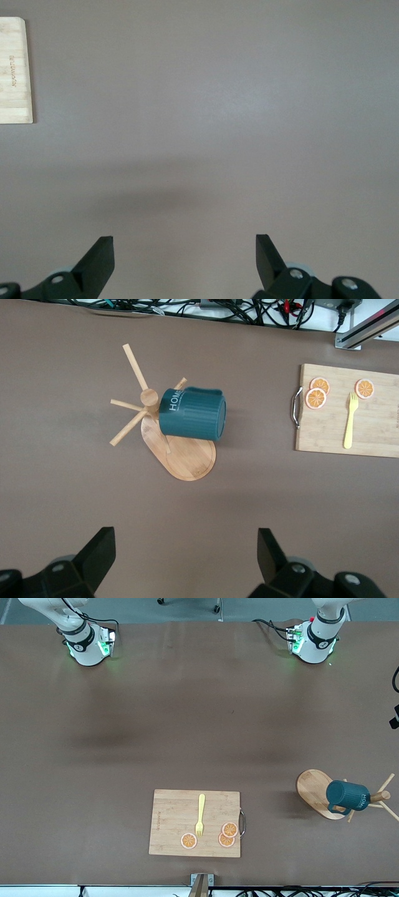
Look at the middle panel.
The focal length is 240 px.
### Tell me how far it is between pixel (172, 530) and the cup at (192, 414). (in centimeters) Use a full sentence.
The actual distance between pixel (172, 530) and the cup at (192, 414) is close to 37.0 cm.

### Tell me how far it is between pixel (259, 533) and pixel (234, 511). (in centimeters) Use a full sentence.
The actual distance between pixel (259, 533) and pixel (234, 511) is close to 52.2 cm.

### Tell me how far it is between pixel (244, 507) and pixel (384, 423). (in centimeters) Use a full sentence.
The actual distance between pixel (244, 507) and pixel (384, 423) is close to 47.3 cm.

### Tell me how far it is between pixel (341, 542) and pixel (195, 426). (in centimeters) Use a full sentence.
The actual distance between pixel (341, 542) and pixel (195, 426) is close to 60.4 cm.

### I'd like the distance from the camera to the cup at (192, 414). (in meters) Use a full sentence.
The distance from the camera to the cup at (192, 414) is 0.377 m.

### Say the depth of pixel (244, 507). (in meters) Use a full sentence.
Pixel (244, 507) sits 0.655 m from the camera.

